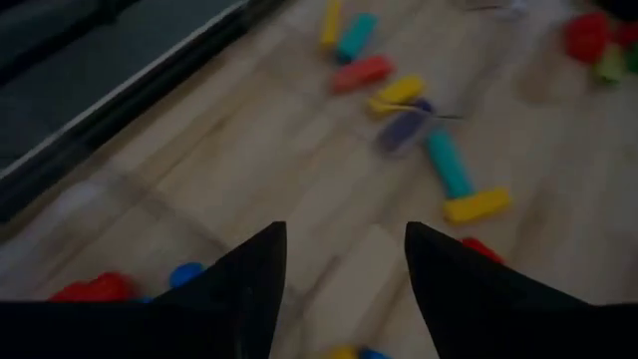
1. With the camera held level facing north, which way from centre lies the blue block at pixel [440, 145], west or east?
East
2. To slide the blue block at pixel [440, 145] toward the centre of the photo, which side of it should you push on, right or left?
Right
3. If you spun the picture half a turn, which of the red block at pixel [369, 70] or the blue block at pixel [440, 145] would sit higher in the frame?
The blue block
